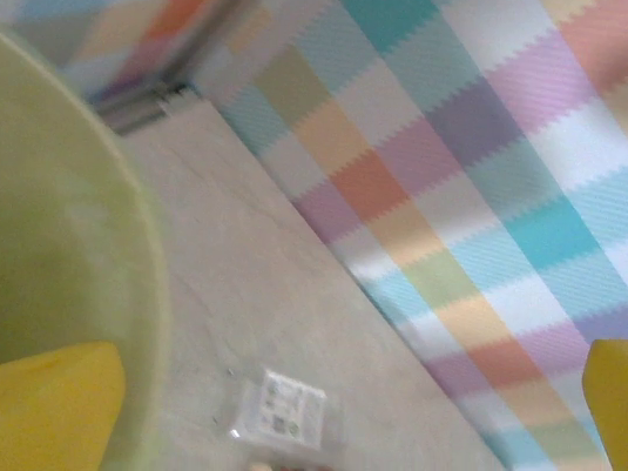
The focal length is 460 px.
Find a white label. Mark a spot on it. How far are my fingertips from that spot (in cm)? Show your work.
Where the fingertips would meet: pixel (352, 365), depth ≈ 9.3 cm
White label: pixel (291, 406), depth ≈ 49.3 cm
Ahead = object depth - fingertip depth = 49.3 - 9.3 = 40.0 cm
Right of the fingertips ≈ -6.2 cm
Down from the fingertips ≈ 19.7 cm
Straight-line distance = √(ahead² + right² + down²) = √(40.0² + (-6.2)² + 19.7²) = 45.0 cm
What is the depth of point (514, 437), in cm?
77.4
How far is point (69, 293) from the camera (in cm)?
22.0
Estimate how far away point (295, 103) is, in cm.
63.6
